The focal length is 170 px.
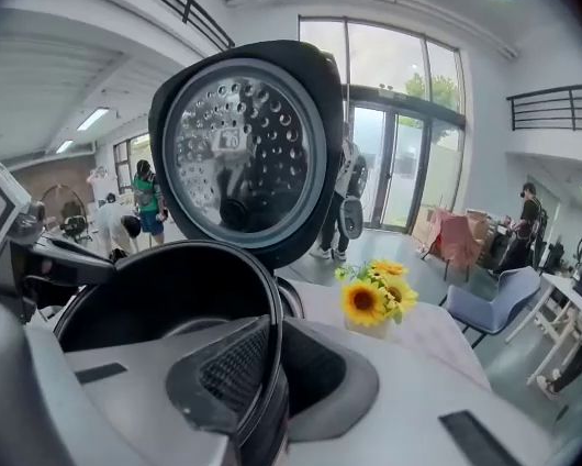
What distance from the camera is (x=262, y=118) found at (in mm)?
154

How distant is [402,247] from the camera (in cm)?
261.0

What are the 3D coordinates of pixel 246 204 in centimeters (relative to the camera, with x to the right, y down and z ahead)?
(-5.7, -3.6, 20.5)

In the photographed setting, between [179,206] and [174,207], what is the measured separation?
11 millimetres

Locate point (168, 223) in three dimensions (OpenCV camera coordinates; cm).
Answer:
(-286.1, -23.6, 330.4)

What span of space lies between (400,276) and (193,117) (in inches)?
17.72

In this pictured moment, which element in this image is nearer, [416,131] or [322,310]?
[322,310]

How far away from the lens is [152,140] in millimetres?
178

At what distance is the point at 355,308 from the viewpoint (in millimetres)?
291

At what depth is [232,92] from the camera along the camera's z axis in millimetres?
146

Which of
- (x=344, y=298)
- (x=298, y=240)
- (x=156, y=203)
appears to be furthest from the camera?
(x=156, y=203)

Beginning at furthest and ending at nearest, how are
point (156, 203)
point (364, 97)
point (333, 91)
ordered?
point (364, 97), point (156, 203), point (333, 91)

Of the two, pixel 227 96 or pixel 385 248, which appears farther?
pixel 385 248

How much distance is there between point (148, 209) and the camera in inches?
75.91

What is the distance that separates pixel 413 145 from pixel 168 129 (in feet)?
12.344

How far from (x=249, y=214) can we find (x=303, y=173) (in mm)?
88

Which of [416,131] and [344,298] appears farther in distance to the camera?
[416,131]

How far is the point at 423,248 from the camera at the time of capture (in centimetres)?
228.3

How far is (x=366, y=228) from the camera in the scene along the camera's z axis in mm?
3322

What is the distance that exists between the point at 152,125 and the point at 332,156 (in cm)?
24.9

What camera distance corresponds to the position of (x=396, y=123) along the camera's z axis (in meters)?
2.476

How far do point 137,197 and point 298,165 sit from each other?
280.3 centimetres

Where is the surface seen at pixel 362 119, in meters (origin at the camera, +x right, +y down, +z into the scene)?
(1.323, -2.052, 2.569)
